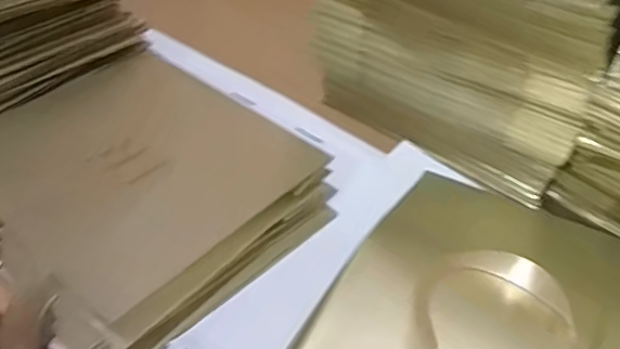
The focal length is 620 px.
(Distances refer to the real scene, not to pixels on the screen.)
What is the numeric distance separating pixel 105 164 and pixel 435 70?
14.15 inches

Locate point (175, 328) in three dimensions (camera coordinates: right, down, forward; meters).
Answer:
(-0.125, 0.144, 0.569)

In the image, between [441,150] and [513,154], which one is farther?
[441,150]

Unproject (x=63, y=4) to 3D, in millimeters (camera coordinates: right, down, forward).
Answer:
(-278, -191, 685)

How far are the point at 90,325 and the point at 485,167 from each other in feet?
1.51

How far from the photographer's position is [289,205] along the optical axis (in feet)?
2.08

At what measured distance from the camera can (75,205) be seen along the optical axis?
1.997ft

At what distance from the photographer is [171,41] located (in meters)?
0.83

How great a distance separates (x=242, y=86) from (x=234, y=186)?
0.760 ft

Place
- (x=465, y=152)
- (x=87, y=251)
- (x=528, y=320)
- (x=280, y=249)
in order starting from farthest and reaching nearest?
(x=465, y=152) → (x=280, y=249) → (x=87, y=251) → (x=528, y=320)

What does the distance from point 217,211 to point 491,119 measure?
11.84 inches

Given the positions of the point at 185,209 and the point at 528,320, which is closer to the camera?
the point at 528,320

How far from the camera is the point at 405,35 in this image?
25.95 inches

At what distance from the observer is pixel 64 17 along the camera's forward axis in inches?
27.25

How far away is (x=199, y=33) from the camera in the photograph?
101.8 centimetres

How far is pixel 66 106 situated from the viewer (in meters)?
0.68

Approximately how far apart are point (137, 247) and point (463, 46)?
378mm

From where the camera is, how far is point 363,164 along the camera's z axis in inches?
29.42

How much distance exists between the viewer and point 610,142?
565mm

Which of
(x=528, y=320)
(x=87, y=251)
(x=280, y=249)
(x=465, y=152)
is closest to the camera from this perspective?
(x=528, y=320)

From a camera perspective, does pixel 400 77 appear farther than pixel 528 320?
Yes

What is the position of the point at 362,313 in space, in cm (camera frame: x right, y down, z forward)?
(4.1, 10.8, 48.4)

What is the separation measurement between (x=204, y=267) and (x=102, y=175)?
6.06 inches
